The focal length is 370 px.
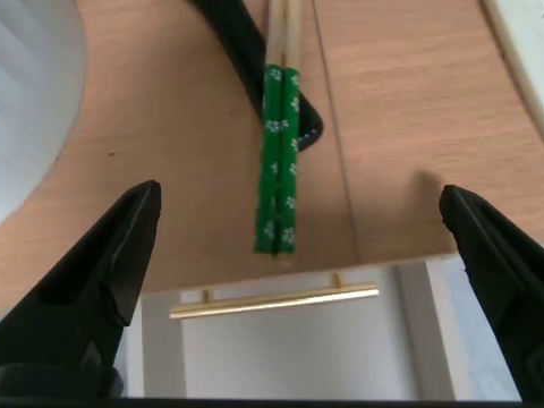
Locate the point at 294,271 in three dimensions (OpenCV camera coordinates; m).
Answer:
(0.009, 0.026, 0.144)

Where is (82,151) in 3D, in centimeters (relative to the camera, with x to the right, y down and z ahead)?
(-8.2, -2.3, 16.0)

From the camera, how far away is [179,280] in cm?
14.6

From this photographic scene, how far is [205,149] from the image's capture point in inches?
6.18

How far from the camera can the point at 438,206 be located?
0.145m

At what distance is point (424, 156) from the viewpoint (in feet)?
0.495

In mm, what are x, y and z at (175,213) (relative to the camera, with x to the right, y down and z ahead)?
(-39, 4, 152)

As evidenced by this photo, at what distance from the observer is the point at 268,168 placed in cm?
13.9

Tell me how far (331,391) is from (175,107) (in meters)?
0.456

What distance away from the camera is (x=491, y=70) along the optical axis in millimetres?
158

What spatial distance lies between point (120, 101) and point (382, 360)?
0.474 meters

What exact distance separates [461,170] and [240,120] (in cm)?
9.3

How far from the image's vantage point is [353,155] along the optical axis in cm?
15.3

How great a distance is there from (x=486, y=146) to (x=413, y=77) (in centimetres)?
4.3

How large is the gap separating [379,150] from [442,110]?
0.108 feet

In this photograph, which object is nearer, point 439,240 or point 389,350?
point 439,240

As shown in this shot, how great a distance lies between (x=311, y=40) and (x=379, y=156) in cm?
6.3

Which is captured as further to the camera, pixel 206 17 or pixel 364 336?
pixel 364 336

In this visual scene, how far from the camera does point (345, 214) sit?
0.484ft

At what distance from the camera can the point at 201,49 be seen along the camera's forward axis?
0.169m
